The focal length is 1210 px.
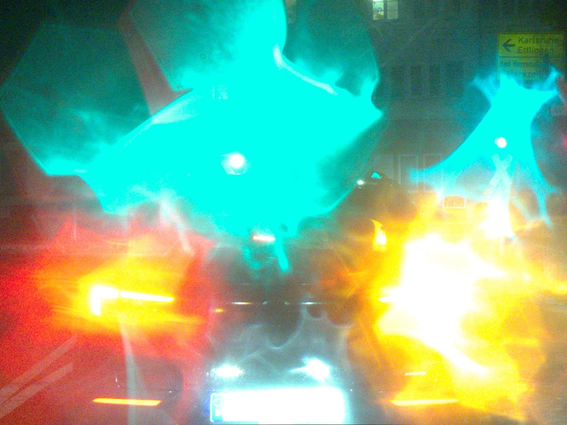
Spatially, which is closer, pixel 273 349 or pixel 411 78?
pixel 273 349

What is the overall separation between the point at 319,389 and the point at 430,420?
0.46 m

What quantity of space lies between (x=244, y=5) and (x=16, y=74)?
75.2 ft

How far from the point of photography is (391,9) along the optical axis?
49.0 m

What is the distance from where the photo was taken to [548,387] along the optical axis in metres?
8.74

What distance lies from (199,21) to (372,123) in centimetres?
844

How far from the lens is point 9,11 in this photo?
69.1 meters

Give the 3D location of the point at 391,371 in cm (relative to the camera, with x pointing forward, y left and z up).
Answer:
(483, -43, -63)

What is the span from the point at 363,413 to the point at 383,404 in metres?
0.09

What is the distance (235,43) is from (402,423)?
46092 mm

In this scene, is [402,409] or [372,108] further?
[372,108]

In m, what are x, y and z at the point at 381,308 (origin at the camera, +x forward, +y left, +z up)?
(4.94, -0.40, -0.39)

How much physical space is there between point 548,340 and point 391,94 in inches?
1492

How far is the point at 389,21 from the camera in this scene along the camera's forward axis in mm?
49002

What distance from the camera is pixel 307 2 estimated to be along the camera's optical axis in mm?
49574

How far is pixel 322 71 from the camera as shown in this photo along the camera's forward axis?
49.6 meters

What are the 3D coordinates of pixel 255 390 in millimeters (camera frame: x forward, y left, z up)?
(4833, 110, -702)

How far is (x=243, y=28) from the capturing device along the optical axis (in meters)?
50.1

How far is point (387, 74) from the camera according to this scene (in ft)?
161

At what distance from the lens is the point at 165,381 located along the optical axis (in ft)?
16.0
